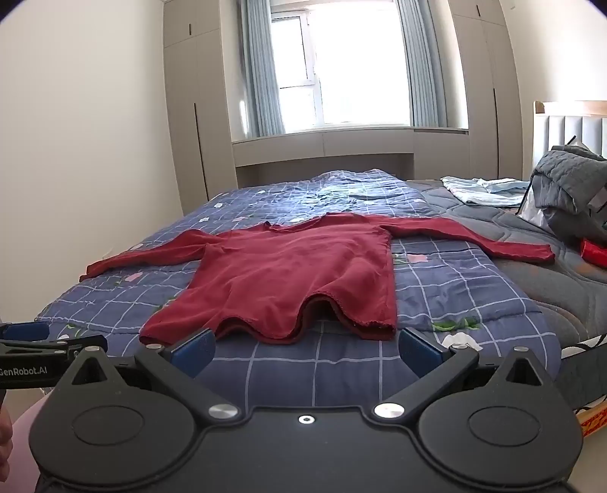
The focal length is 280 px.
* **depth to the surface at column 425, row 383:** 6.5 cm.
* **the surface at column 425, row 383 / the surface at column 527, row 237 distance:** 78.4 cm.
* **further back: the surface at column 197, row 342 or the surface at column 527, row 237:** The surface at column 527, row 237.
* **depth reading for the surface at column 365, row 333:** 29.9 cm.
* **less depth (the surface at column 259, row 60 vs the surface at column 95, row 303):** The surface at column 95, row 303.
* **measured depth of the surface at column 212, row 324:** 32.1 cm.
